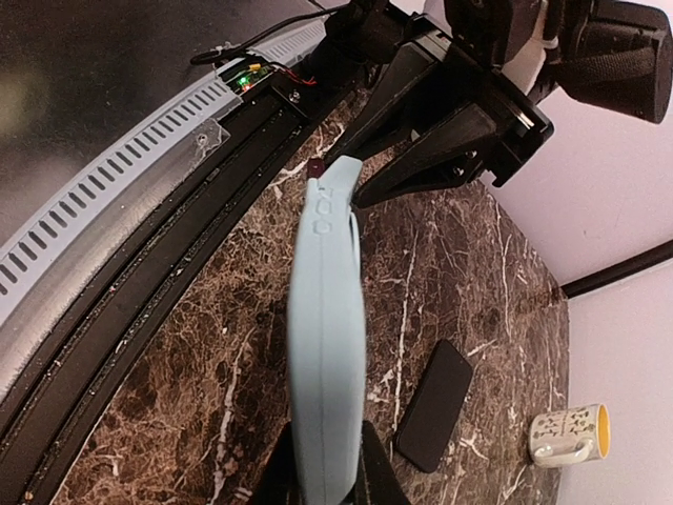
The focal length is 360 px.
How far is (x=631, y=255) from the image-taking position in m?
0.648

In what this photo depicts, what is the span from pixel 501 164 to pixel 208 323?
22.8 cm

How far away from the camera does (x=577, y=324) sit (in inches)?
28.03

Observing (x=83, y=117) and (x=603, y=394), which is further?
(x=603, y=394)

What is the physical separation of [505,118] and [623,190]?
676mm

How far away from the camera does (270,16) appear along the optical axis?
451 mm

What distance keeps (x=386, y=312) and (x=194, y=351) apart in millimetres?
202

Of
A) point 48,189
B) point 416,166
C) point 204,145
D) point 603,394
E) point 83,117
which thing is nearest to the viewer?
point 416,166

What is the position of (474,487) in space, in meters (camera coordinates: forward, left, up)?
(0.352, -0.182, -0.286)

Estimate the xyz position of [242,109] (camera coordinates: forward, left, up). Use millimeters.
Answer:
(350, 88, 150)

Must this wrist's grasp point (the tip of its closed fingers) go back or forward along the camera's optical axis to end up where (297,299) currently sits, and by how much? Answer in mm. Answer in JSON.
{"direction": "back", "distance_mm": 39}

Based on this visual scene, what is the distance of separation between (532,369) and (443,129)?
536 mm

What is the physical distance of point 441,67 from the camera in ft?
0.526

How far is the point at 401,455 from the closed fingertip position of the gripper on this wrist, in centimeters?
27.0

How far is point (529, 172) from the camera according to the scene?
0.639 m

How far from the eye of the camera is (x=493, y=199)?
65.1cm

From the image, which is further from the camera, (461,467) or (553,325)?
(553,325)

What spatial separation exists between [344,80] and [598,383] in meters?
0.754

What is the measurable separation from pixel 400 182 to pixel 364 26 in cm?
26.2

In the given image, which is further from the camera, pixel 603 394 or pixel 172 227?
pixel 603 394

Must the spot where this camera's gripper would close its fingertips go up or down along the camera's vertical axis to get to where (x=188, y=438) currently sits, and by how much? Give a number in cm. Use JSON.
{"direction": "down", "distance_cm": 7.6}

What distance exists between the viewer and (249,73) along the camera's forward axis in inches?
14.88

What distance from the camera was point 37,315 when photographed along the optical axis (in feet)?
0.598

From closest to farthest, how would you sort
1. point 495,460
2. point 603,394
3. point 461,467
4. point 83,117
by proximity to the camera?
point 83,117, point 461,467, point 495,460, point 603,394

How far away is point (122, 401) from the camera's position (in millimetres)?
200

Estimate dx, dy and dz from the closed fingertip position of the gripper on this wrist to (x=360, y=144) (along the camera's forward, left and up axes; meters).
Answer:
(0.081, -0.017, 0.107)

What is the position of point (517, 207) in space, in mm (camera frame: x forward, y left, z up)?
(705, -416, 99)
